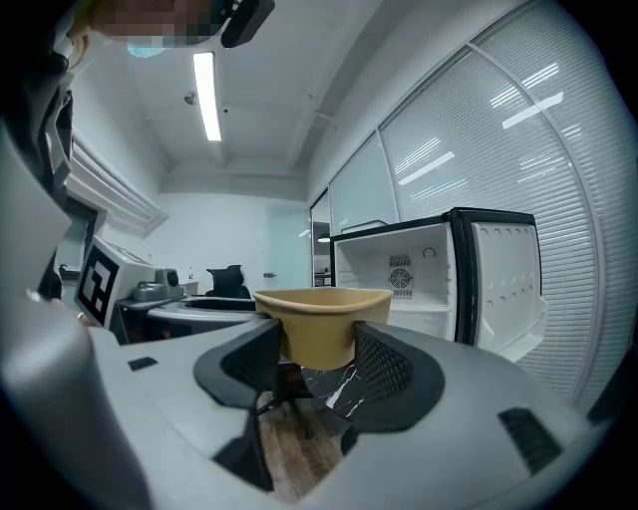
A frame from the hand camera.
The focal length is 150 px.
which one is more distant the fridge at (429, 274) or the point at (306, 145)
Options: the point at (306, 145) | the fridge at (429, 274)
Answer: the point at (306, 145)
Tell me how far into the scene the point at (341, 138) sits, measured from the camera.
Options: 355 centimetres | 177 centimetres
Answer: 177 centimetres
Which is farther from the spot the photo was taken from, the point at (422, 153) or the point at (436, 316)?
Options: the point at (436, 316) | the point at (422, 153)
Answer: the point at (422, 153)
